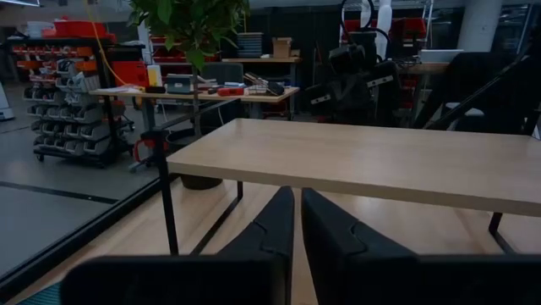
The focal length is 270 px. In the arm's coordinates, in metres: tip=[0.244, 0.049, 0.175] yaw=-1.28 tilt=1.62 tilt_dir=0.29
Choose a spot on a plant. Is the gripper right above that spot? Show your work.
Plant: pixel (196, 21)
Spot straight below the gripper: (291, 300)
Error right in the image ≈ -0.132 m
Error up in the image ≈ 0.365 m
Image right, in the arm's axes = (cos(yaw), sin(yaw)) = (cos(-1.28), sin(-1.28)) = (0.287, -0.958)
Image up, in the arm's axes = (-sin(yaw), cos(yaw)) = (0.958, 0.287)
Move = error right × image right + error up × image up = -0.132 × (0.287, -0.958) + 0.365 × (0.958, 0.287) = (0.312, 0.231) m
Goal = tip + move = (0.244, 0.049) + (0.312, 0.231) = (0.556, 0.280) m
Length of the move = √(0.312² + 0.231²) = 0.388 m
Lined up (within 0.02 m)? 0.388 ≥ 0.02, so no
